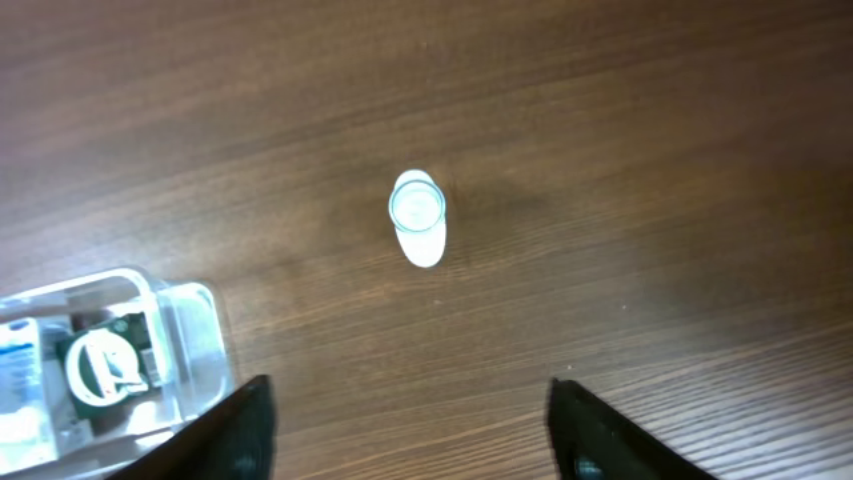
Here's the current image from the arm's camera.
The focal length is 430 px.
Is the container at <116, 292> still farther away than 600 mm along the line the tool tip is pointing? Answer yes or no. no
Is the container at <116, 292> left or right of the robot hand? left
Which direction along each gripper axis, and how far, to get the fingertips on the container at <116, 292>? left 261 mm, down 121 mm and forward 238 mm
